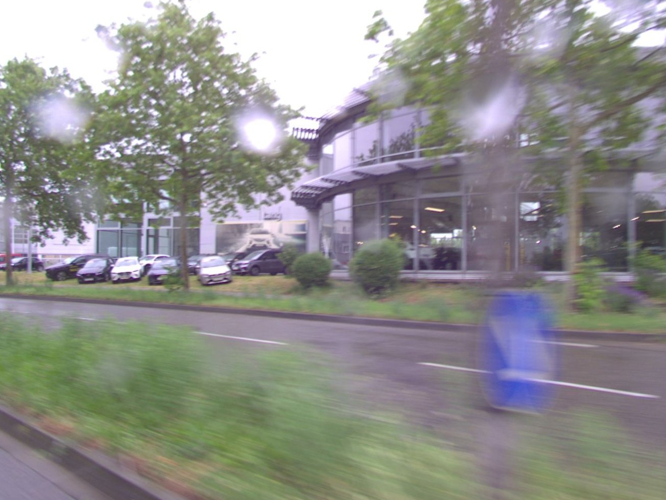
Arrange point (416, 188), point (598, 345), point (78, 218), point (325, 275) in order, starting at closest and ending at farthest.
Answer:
1. point (598, 345)
2. point (325, 275)
3. point (416, 188)
4. point (78, 218)

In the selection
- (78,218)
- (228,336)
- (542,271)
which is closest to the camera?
(228,336)

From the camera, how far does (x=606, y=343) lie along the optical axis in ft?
29.9

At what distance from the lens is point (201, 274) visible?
95.7ft

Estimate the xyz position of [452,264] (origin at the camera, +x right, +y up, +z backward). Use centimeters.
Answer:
(622, -72, -2632)

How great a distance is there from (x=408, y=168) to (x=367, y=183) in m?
3.44

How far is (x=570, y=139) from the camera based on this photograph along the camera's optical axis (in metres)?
11.2

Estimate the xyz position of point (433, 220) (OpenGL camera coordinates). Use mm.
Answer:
(6672, 1863, -33535)

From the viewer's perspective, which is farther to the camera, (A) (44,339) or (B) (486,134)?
(A) (44,339)

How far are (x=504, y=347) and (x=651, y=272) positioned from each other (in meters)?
11.0

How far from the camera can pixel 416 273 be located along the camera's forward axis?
23.9 metres

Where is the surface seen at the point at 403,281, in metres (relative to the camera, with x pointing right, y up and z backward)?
(2.99, -1.29, -21.54)

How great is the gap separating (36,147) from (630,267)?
29.9 m

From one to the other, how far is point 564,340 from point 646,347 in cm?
136

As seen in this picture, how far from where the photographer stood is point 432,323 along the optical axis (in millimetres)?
11130

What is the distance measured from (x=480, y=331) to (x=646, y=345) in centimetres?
298

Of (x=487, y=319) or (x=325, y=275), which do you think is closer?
(x=487, y=319)

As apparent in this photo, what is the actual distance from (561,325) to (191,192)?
14220 millimetres

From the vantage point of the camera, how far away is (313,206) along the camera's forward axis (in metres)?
34.3

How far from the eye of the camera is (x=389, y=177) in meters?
25.0

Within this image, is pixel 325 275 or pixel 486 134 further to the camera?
pixel 325 275

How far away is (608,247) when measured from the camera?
4694cm

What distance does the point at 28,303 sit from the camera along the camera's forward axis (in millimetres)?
23095
